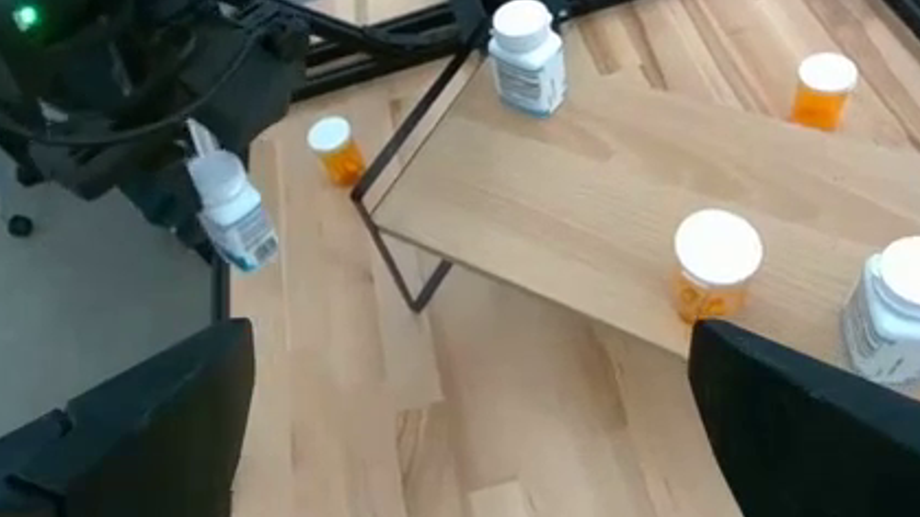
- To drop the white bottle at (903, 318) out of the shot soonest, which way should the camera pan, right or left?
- Left
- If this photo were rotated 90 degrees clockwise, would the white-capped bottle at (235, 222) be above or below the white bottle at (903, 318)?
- Above
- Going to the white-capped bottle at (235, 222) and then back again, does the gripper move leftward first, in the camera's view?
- Yes
